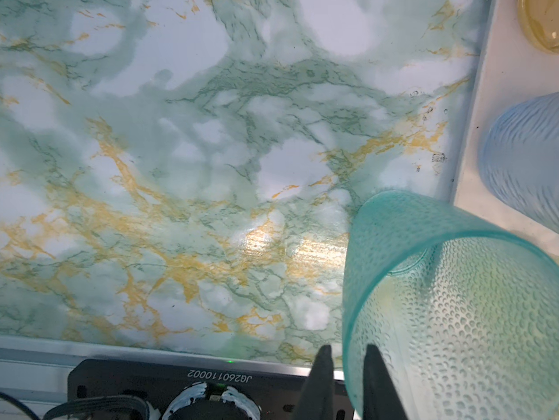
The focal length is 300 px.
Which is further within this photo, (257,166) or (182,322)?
(182,322)

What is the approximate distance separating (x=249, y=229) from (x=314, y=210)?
0.152 ft

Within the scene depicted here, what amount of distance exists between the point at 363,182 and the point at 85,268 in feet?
0.64

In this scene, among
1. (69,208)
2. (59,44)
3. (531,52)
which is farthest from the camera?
(69,208)

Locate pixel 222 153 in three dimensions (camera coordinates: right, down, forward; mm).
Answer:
(-34, -35, 203)

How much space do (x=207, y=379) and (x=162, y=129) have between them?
0.16 metres

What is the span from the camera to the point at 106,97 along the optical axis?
0.20 metres

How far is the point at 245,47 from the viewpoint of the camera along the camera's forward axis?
0.611ft

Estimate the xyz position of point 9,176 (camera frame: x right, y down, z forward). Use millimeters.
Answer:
(-163, -21, 224)

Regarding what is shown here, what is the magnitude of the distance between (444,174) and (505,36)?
0.09 meters

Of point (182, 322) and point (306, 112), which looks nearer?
point (306, 112)

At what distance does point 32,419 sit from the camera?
0.814 feet

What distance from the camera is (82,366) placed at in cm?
24.0

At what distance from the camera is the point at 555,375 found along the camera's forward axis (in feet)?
0.29

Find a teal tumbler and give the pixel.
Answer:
(455, 334)

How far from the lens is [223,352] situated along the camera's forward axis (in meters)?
0.24

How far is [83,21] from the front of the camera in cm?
19.7

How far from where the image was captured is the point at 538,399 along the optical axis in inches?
3.62
